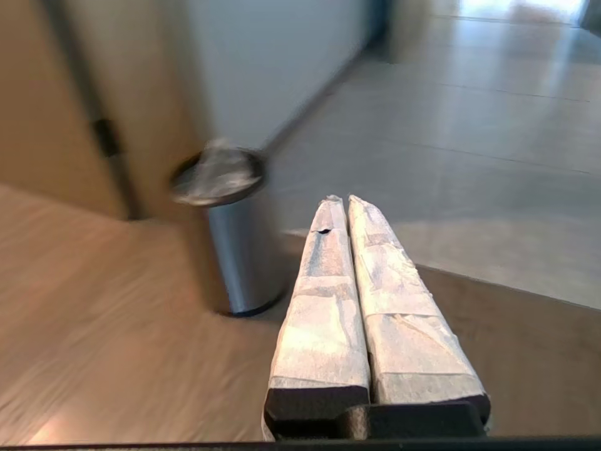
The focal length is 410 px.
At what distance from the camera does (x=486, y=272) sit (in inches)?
40.26

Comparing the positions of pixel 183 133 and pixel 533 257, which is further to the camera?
pixel 533 257

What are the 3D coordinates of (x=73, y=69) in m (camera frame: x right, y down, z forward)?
(-0.524, -0.359, 0.951)

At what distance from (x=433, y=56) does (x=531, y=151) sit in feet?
3.145

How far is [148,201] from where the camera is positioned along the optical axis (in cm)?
118.8

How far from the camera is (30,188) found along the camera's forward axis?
53.98 inches

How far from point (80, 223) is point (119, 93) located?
0.459m

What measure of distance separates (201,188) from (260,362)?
384 mm

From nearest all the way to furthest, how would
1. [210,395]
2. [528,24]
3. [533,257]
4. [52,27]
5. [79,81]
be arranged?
[210,395], [52,27], [79,81], [533,257], [528,24]

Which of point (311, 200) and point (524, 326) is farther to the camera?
point (311, 200)

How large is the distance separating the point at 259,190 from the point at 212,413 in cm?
44.1

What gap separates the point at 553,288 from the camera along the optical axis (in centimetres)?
97.6

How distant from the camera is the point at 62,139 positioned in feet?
3.660

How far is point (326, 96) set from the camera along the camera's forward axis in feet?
6.004

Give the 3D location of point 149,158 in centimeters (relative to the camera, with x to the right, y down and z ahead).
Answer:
(-39.4, -17.2, 106.9)

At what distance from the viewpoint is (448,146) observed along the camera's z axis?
149.2 cm

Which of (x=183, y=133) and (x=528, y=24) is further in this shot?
(x=528, y=24)

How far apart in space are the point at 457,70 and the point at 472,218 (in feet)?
3.767

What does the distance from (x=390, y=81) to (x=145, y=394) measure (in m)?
1.692

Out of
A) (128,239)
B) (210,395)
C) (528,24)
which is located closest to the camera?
(210,395)

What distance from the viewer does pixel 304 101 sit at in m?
1.630

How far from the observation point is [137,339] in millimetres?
912

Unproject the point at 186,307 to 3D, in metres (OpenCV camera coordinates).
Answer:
(-0.272, 0.199, 0.977)
